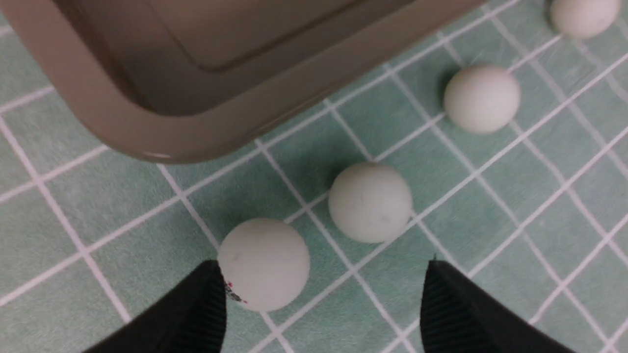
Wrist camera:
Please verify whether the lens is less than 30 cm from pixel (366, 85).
yep
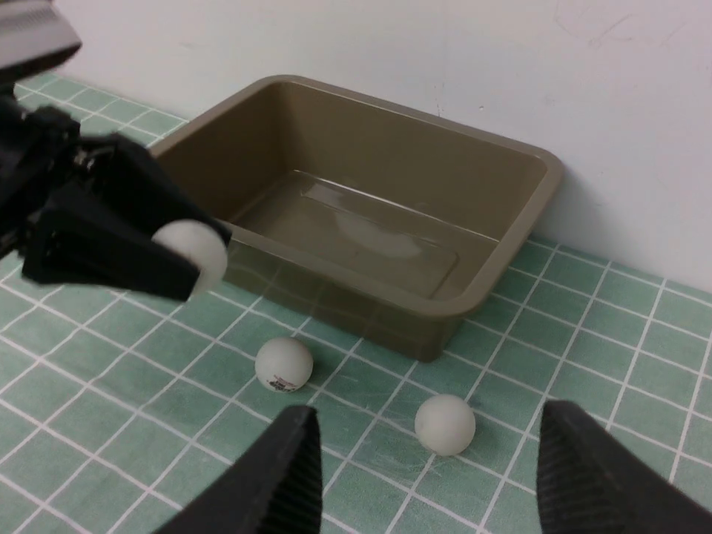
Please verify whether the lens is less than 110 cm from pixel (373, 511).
yep
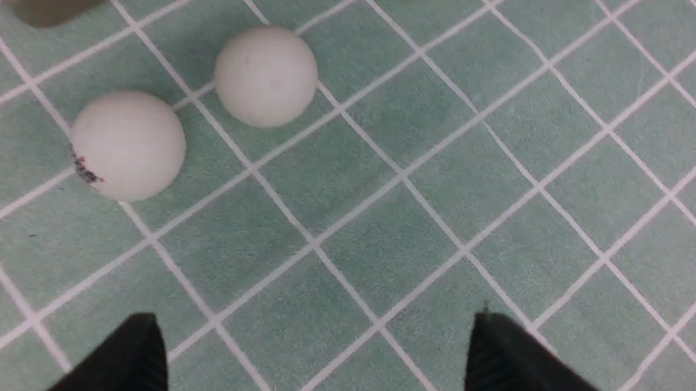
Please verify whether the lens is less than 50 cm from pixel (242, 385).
yep
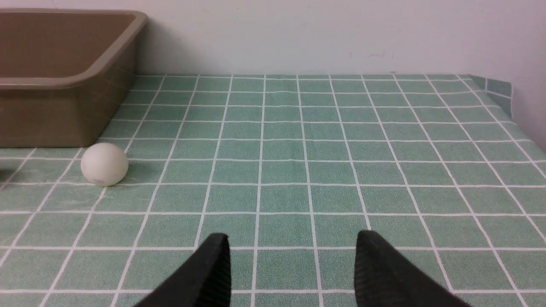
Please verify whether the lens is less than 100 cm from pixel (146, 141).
yep
